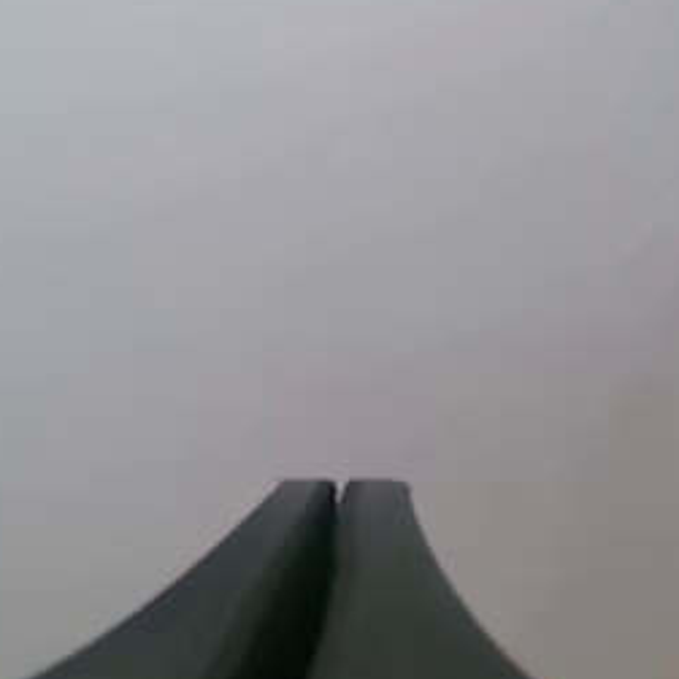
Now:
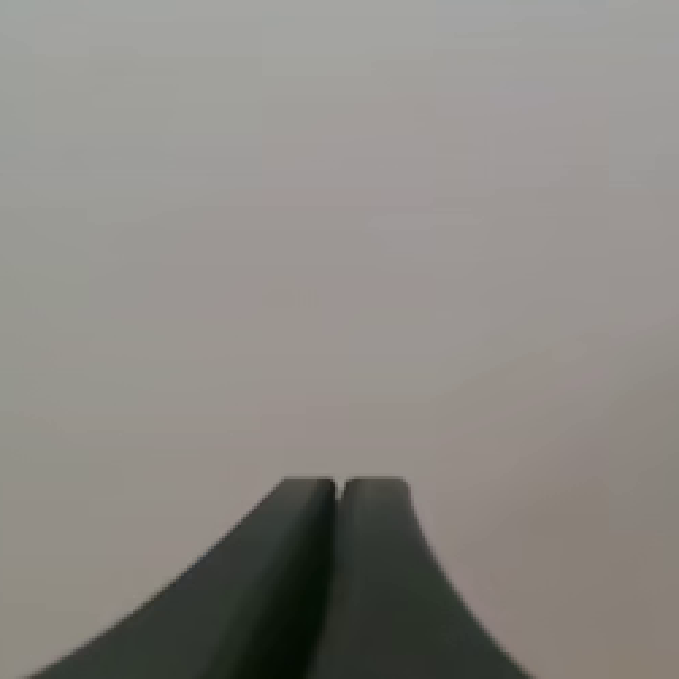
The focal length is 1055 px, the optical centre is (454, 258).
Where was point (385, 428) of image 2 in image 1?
out of view
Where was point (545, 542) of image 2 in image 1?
out of view
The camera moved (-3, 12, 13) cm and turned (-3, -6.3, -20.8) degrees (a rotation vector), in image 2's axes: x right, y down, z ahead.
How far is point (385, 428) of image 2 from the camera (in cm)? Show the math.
Same point in image 1: out of view, so can't triangulate
Estimated depth ≈ 50.6 cm
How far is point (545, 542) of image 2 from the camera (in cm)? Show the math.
Same point in image 1: out of view, so can't triangulate
Estimated depth ≈ 52.4 cm
